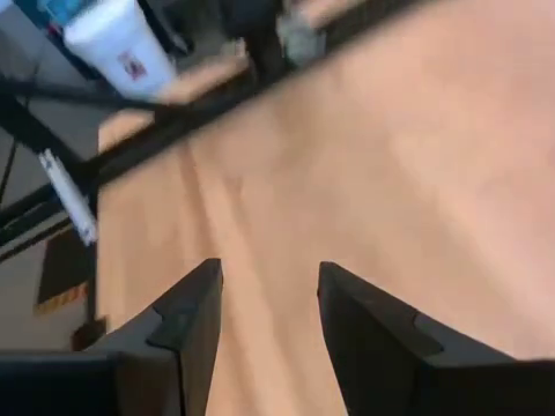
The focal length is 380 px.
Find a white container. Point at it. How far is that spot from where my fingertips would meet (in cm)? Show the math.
Where the fingertips would meet: at (273, 274), depth ≈ 10.9 cm
White container: at (109, 35), depth ≈ 204.1 cm
Forward = object depth − fingertip depth = 204.1 − 10.9 = 193.2 cm
Right of the fingertips ≈ -71.0 cm
Down from the fingertips ≈ -97.9 cm
Straight-line distance = √(forward² + right² + down²) = √(193.2² + (-71.0)² + (-97.9)²) = 227.9 cm
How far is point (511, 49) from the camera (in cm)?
44.1
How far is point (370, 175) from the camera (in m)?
0.428
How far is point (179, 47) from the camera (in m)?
2.360
